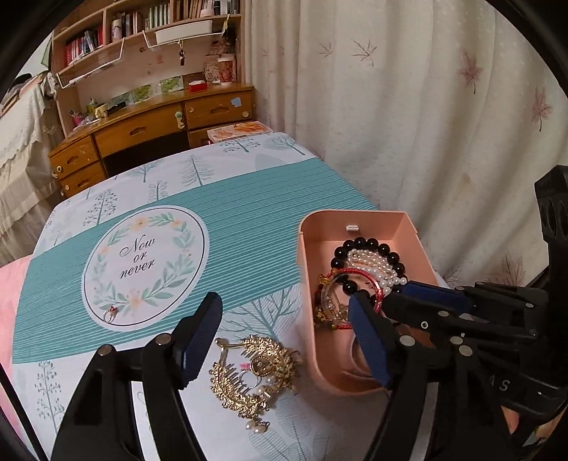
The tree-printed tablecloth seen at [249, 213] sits 29 cm from the camera.
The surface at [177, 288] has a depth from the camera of 21 cm.
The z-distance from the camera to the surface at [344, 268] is 21 cm.
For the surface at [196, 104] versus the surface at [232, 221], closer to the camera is the surface at [232, 221].
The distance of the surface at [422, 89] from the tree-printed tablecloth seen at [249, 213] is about 36 cm.
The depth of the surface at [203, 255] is 24 cm.
